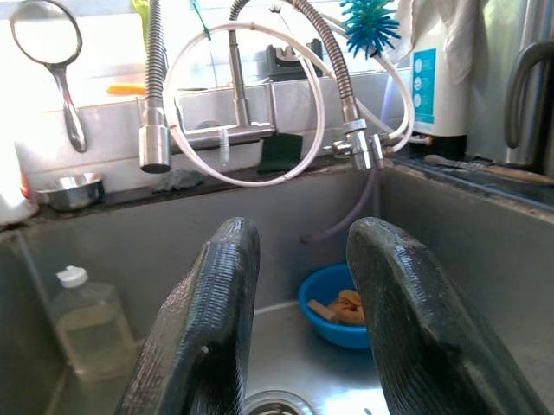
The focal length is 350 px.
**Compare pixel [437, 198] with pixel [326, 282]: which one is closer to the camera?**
pixel [437, 198]

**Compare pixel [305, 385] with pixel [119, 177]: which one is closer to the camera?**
pixel [305, 385]

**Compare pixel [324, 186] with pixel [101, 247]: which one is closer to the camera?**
pixel [101, 247]

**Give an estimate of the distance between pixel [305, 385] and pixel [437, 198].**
about 29.3 cm

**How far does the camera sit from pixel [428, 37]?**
about 48.3 cm

